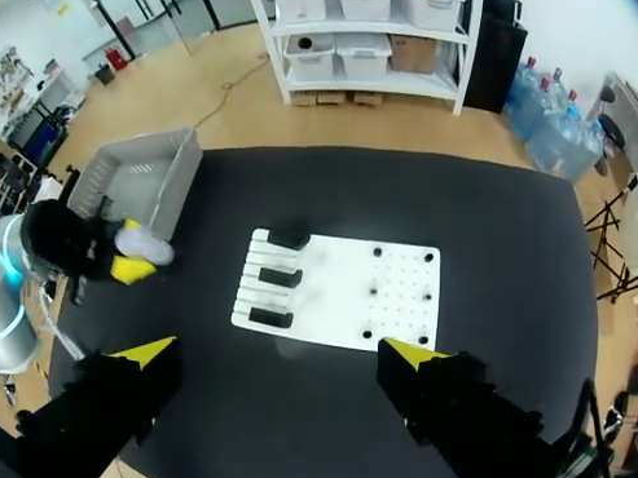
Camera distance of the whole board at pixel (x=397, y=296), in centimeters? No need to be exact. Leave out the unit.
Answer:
37
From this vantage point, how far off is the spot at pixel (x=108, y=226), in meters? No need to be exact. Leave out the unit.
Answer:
0.24
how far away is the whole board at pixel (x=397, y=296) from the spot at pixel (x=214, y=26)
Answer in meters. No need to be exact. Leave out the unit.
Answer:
3.77
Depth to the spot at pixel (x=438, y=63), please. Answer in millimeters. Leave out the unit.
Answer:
1518
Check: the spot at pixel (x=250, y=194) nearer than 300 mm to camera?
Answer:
no
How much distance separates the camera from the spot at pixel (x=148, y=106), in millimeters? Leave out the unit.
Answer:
2032
